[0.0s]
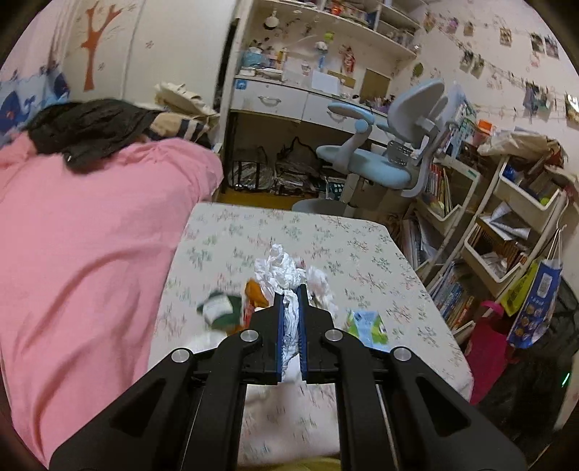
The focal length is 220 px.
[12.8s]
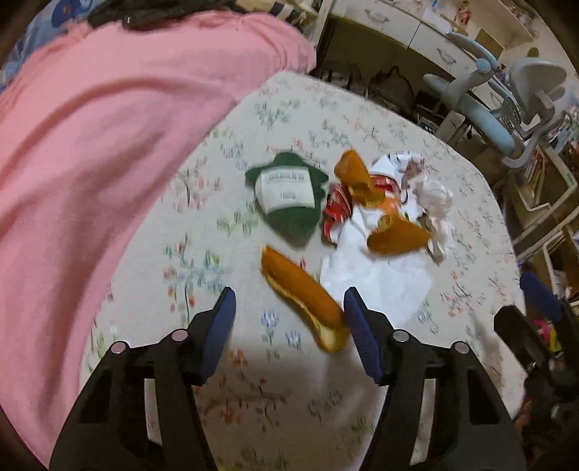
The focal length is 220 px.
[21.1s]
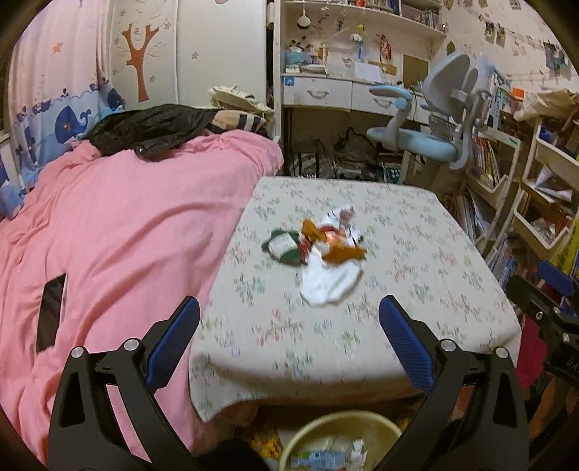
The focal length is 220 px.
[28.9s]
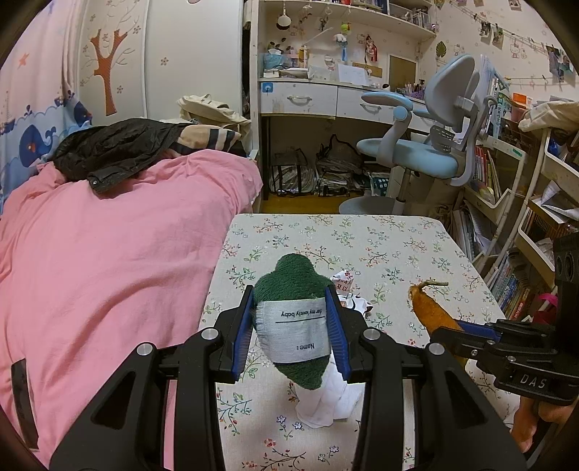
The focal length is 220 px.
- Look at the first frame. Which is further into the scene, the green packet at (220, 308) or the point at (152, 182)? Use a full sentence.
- Of the green packet at (220, 308) and the point at (152, 182), the more distant from the viewpoint is the point at (152, 182).
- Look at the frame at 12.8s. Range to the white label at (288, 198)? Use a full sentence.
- The z-distance from the camera to the white label at (288, 198) is 14.0 cm.
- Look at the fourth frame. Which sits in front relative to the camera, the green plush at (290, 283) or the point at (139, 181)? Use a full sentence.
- Between the point at (139, 181) and the green plush at (290, 283), the nearer to the camera turns out to be the green plush at (290, 283).
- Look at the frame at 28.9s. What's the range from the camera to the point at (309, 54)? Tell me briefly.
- The point at (309, 54) is at a depth of 123.3 cm.
